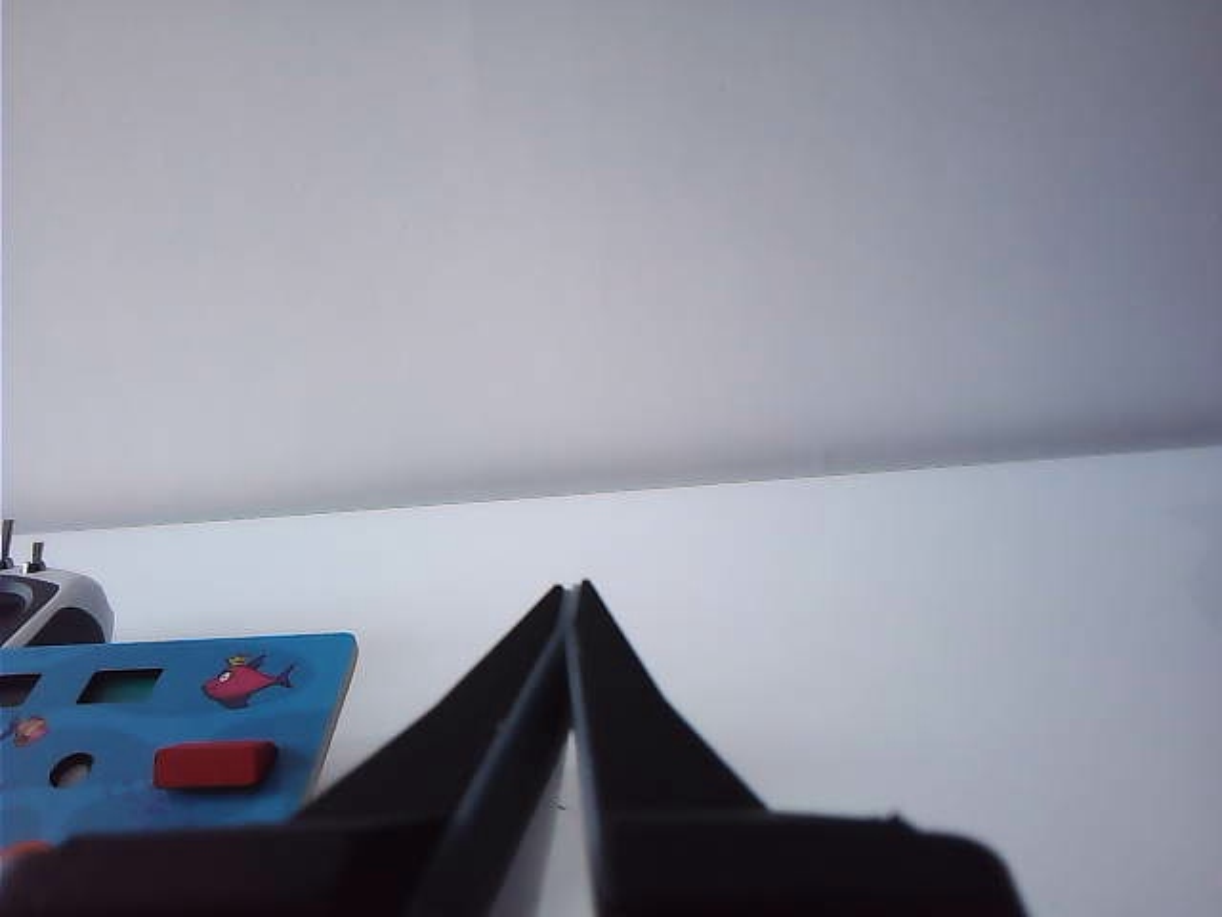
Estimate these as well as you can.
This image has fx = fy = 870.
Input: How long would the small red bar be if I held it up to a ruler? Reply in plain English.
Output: 1.4 inches end to end.
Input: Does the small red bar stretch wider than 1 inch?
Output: nope
